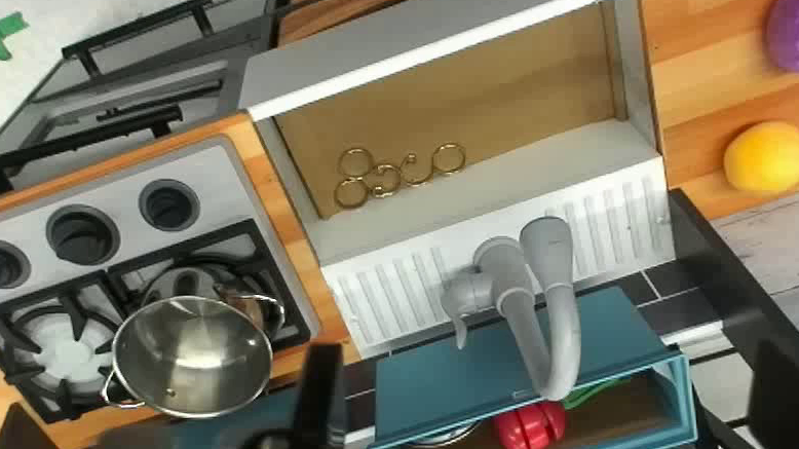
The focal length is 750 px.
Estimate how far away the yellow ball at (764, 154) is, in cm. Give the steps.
Physical size ~ 6.4 cm
Edges: (754, 124), (778, 194)
Size in the image = sqrt((778 - 754)**2 + (194 - 124)**2) = 74 px
Distance from the camera = focal length * physical size / size in the image = 750 * 6.4 / 74 = 64.9 cm
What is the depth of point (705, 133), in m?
0.650
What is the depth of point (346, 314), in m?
0.723
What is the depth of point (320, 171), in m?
0.735
